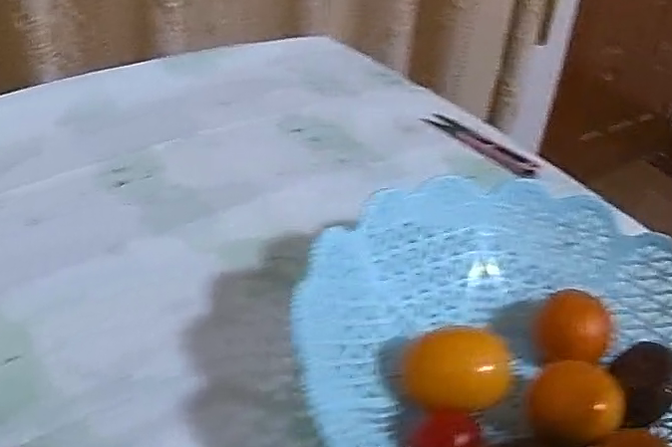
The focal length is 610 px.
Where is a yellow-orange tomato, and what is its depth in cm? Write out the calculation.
Position in the image: (461, 369)
Endpoints: (457, 327), (457, 409)
Apparent size = 409 - 327 = 82 px
Actual size ≈ 3.3 cm
Depth = focal length × actual size / apparent size = 610 × 3.3 / 82 = 24.5 cm
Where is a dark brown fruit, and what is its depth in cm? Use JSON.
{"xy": [649, 369], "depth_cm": 23.4}
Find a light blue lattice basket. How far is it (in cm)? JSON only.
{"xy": [444, 253], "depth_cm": 28.8}
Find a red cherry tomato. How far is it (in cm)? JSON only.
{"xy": [444, 446], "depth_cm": 22.1}
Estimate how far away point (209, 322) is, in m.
0.289
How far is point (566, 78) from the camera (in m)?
1.432
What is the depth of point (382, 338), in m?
0.264
